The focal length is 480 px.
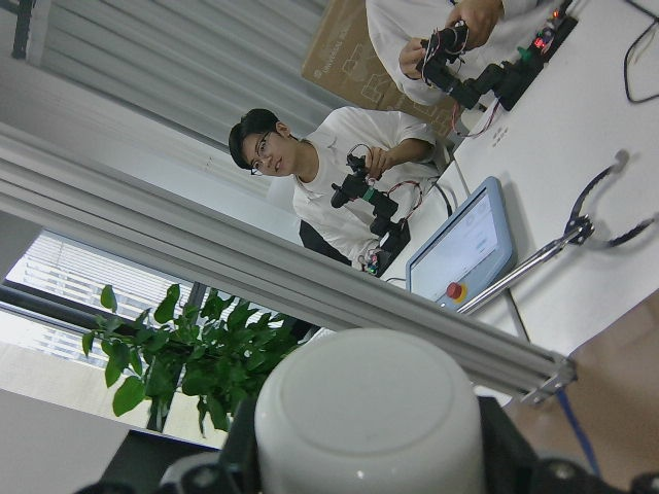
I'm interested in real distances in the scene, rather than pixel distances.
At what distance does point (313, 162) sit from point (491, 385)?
1160 mm

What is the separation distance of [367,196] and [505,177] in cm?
35.3

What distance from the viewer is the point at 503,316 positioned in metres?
0.77

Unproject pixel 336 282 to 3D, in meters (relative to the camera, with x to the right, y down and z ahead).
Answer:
(0.004, 0.032, 0.428)

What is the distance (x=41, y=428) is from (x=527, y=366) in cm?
258.5

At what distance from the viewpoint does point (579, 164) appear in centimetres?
75.0

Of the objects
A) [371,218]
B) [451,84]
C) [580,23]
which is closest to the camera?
[580,23]

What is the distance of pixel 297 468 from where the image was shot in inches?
4.31

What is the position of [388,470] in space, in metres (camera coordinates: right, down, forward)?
(0.013, 0.050, 0.107)

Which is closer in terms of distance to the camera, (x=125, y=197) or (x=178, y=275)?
(x=125, y=197)

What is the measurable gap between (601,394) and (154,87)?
11.421ft

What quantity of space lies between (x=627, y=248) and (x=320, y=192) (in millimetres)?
1064

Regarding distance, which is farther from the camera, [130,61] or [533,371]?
[130,61]

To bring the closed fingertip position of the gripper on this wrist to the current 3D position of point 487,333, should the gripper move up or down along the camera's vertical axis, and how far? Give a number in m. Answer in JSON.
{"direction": "down", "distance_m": 0.031}

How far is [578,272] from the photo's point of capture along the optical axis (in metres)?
0.67

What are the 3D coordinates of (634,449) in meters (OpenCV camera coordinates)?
(0.277, 0.185, 0.434)

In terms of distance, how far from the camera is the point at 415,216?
1.20 m

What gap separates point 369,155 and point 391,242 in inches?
9.86

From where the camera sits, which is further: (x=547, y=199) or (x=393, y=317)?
(x=547, y=199)

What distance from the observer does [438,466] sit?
0.11 metres

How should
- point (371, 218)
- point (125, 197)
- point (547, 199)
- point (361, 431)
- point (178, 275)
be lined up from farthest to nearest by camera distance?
point (371, 218) > point (547, 199) > point (178, 275) > point (125, 197) > point (361, 431)

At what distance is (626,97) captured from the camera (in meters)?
0.71

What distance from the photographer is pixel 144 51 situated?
321.5cm

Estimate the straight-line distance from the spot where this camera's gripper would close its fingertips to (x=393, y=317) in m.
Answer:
0.30

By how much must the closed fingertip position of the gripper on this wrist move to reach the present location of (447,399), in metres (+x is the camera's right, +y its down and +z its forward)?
(0.018, -0.018, -0.037)

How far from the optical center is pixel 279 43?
317.4 cm

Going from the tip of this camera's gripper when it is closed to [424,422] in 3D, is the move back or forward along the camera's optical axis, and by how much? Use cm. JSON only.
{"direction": "back", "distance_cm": 4.3}
